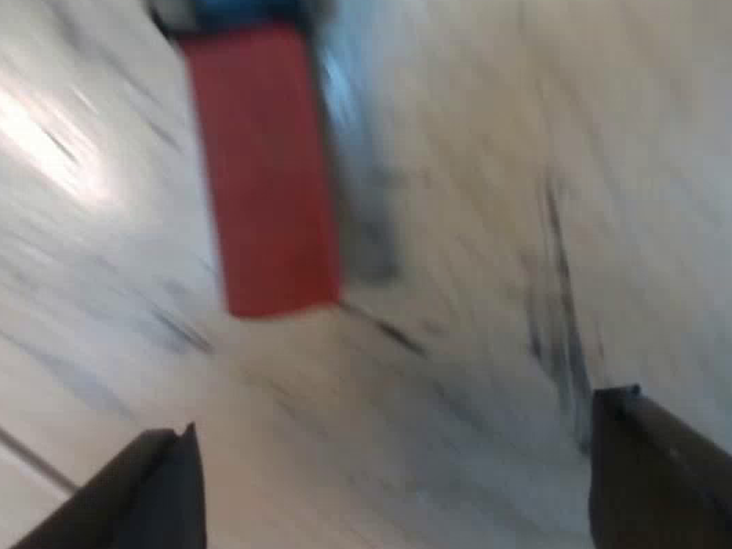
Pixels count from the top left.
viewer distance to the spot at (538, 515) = 18.8 centimetres
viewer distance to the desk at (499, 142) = 17.0 centimetres
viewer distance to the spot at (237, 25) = 13.9 centimetres
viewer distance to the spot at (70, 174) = 17.3 centimetres
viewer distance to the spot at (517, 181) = 17.2 centimetres
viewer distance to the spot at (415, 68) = 16.7 centimetres
